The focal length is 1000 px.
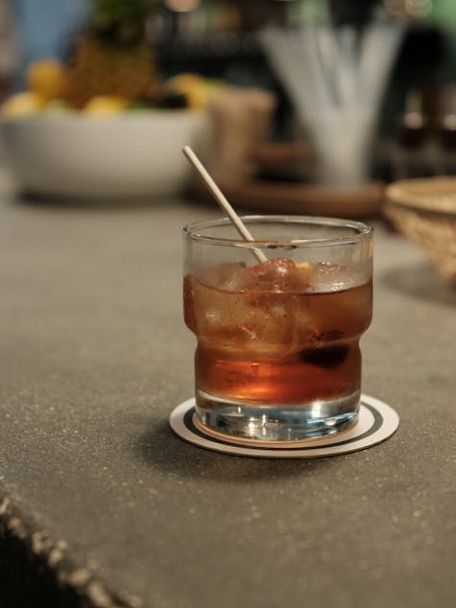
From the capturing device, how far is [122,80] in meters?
1.71

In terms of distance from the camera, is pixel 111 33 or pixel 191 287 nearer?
pixel 191 287

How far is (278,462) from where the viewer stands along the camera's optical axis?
537 mm

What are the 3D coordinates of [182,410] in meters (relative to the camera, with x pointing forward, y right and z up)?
(0.63, -0.03, -0.07)

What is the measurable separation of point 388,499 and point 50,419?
0.23m

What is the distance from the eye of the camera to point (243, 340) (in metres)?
0.56

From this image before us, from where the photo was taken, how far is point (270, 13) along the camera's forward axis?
5.28m

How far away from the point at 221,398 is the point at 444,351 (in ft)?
0.86

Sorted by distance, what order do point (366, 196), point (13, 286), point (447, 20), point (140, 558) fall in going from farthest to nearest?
point (447, 20)
point (366, 196)
point (13, 286)
point (140, 558)

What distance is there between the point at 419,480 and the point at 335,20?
467cm

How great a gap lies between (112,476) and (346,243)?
0.62 feet

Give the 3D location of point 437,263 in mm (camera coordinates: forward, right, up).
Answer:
(952, 201, 39)

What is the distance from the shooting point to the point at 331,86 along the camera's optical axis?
1.47m

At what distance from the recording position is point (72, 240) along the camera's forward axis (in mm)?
1338

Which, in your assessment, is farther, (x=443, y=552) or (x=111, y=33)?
(x=111, y=33)

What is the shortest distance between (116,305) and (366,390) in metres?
0.34

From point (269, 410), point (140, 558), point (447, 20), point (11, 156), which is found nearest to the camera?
point (140, 558)

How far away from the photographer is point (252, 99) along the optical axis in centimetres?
163

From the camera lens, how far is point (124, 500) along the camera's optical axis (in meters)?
0.49

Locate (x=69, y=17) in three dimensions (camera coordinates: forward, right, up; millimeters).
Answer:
(6370, -983, 1783)

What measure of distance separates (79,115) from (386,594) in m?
1.39

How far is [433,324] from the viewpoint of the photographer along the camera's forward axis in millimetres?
852

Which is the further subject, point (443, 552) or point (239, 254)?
point (239, 254)
